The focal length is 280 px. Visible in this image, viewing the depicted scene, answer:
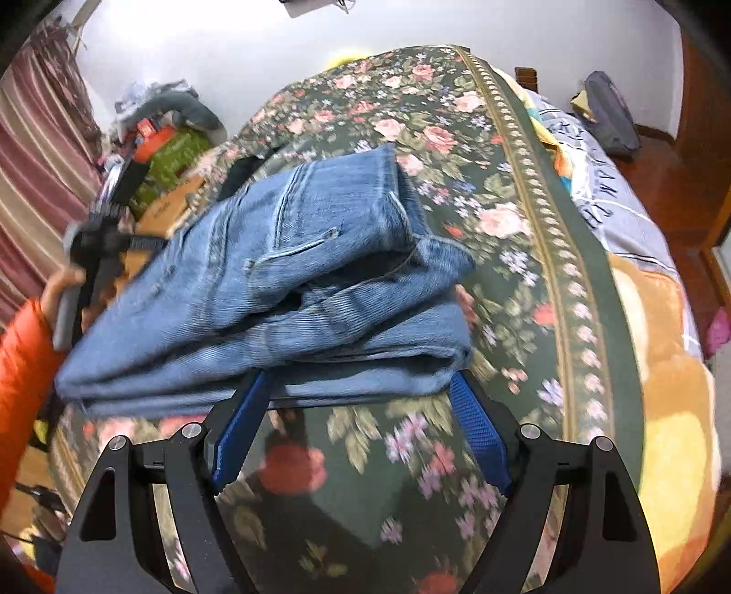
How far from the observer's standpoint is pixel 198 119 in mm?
1222

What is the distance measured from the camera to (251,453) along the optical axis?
0.110 meters

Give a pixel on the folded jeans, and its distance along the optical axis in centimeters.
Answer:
(274, 283), 10.6 centimeters

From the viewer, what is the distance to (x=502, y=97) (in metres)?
0.313

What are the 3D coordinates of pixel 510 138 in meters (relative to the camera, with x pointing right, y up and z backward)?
(0.209, 0.224, -0.295)

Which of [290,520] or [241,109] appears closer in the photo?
[290,520]

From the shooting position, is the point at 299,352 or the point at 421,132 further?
the point at 421,132

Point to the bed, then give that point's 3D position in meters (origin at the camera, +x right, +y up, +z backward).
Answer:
[526,238], at (0.157, 0.061, -0.225)

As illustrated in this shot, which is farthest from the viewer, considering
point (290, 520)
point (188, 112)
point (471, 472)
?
point (188, 112)

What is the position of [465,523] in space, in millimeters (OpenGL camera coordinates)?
(50, -103, -95)

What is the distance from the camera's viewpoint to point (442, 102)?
0.392 metres

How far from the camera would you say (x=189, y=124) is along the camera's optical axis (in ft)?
4.035

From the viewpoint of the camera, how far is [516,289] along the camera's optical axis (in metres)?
0.203

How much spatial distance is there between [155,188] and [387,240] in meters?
1.807

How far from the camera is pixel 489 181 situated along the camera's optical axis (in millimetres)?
289

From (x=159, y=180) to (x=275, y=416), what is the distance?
5.662 ft

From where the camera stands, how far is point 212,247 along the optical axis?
12.9cm

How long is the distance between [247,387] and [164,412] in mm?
85

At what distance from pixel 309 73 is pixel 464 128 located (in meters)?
1.278
